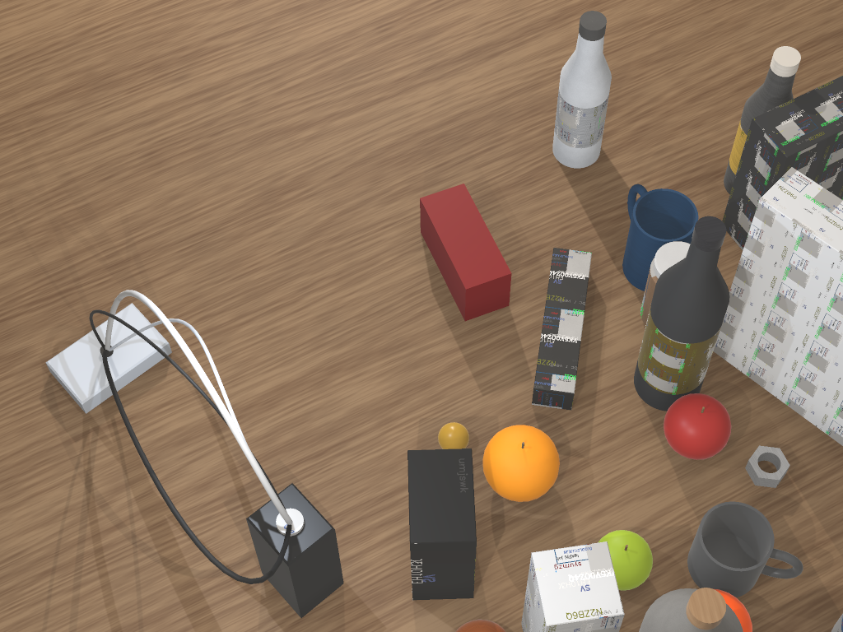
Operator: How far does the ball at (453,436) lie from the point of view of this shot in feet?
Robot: 5 feet
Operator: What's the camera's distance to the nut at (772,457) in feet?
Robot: 5 feet
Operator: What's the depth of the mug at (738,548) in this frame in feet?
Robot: 5 feet
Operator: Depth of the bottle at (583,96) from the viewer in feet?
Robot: 5 feet
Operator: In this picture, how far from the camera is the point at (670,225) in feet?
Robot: 5 feet
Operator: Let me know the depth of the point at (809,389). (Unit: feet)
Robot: 5 feet
